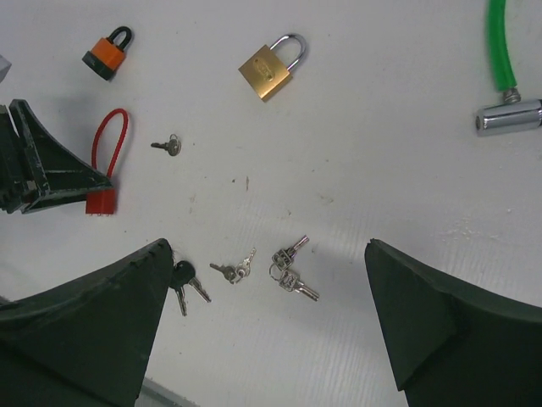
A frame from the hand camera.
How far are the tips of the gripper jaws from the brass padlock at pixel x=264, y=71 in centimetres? 24.3 cm.
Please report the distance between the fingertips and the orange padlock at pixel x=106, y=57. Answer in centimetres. 39.9 cm.
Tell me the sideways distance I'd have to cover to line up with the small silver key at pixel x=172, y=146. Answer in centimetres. Left by 11.5 cm.
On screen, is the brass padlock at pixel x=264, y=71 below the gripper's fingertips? No.
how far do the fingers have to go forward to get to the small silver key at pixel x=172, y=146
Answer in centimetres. 21.5 cm.
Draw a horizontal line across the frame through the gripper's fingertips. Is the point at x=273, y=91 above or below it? Above.
